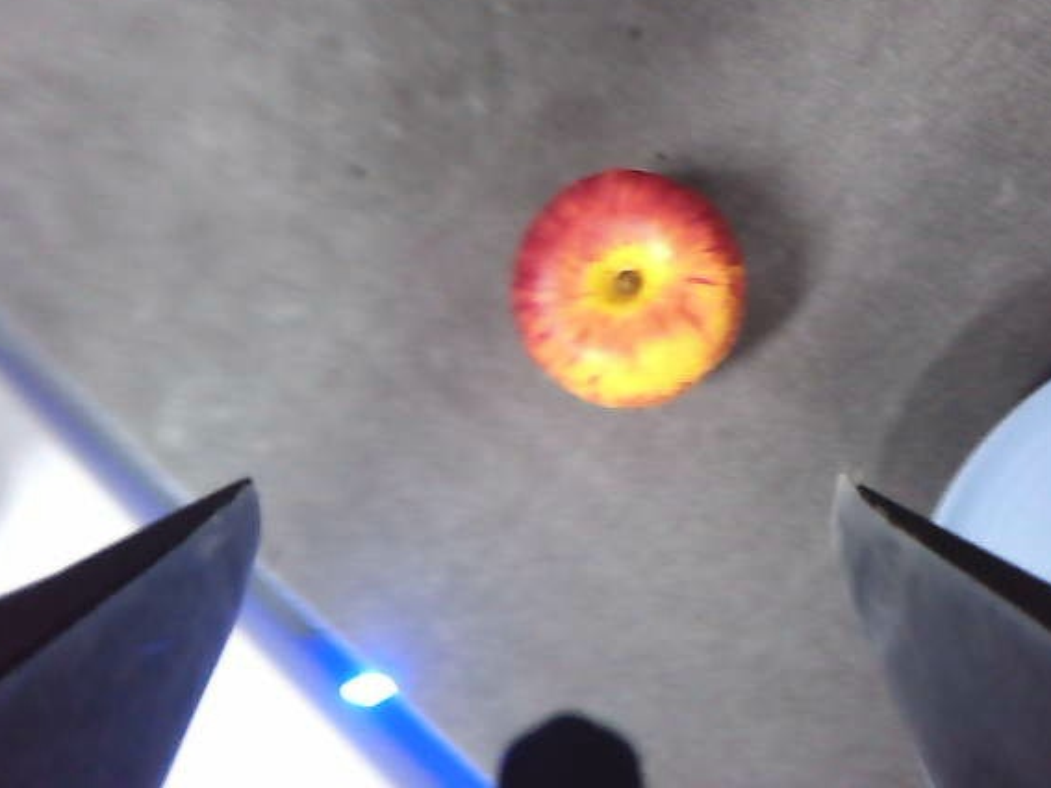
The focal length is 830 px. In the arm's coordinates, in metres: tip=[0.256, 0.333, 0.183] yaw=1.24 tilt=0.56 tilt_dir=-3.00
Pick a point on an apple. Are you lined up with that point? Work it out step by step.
Apple: pixel (627, 297)
Going straight down, the gripper lands at: (681, 470)
Offset right in the image: about -0.008 m
Offset up in the image: about 0.051 m
Image right, in the arm's axes = (cos(yaw), sin(yaw)) = (cos(1.24), sin(1.24)) = (0.325, 0.946)
Image up, in the arm's axes = (-sin(yaw), cos(yaw)) = (-0.946, 0.325)
Move = offset right * image right + offset up * image up = -0.008 * (0.325, 0.946) + 0.051 * (-0.946, 0.325) = (-0.051, 0.009) m
Goal = tip + move = (0.256, 0.333) + (-0.051, 0.009) = (0.205, 0.342) m
Distance to move = sqrt((-0.051)^2 + 0.009^2) = 0.052 m
Lined up (within 0.02 m)? 0.052 >= 0.02, so no
